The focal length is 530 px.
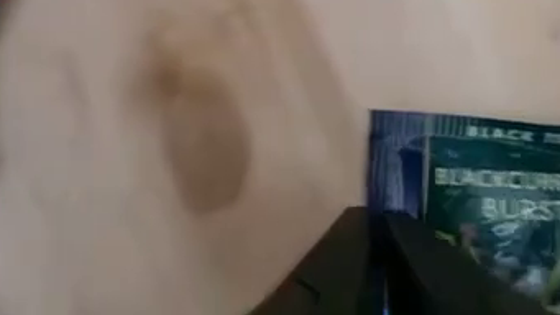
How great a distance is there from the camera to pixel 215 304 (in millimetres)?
106

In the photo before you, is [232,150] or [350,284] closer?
[350,284]

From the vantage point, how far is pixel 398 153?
109 millimetres

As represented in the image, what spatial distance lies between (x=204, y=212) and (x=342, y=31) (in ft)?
0.15

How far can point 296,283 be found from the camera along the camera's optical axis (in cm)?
7.3

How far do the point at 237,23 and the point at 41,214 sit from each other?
0.05 metres

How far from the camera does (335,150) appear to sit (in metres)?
0.11

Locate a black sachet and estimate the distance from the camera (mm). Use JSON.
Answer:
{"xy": [552, 232], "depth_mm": 105}

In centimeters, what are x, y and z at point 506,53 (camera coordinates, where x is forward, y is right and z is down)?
(11.3, 5.0, -2.3)

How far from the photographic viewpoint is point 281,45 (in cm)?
11.2

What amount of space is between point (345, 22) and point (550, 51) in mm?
47

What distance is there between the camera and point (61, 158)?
108 millimetres

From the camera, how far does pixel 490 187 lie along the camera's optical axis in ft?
0.35

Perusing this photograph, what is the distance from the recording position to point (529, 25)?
0.11 meters

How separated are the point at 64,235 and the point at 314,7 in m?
0.07

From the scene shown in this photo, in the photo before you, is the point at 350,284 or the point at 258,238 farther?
the point at 258,238

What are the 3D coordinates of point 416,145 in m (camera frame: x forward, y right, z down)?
(0.109, 0.029, -0.003)
